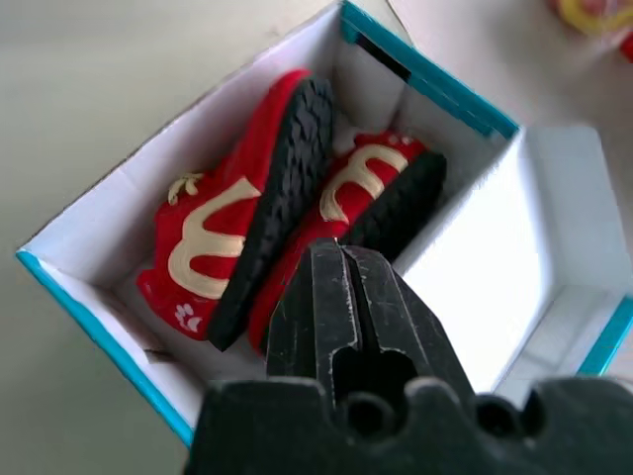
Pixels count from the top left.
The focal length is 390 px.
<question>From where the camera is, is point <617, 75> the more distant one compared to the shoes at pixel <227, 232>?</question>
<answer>Yep</answer>
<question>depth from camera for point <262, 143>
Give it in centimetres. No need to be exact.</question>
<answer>Around 19 centimetres</answer>
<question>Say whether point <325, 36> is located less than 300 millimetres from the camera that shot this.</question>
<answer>Yep</answer>
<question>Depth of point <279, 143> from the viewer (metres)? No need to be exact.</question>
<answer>Around 0.19 metres</answer>
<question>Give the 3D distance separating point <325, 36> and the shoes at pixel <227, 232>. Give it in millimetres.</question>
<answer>Around 122 millimetres</answer>
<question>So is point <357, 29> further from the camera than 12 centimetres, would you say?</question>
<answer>Yep</answer>
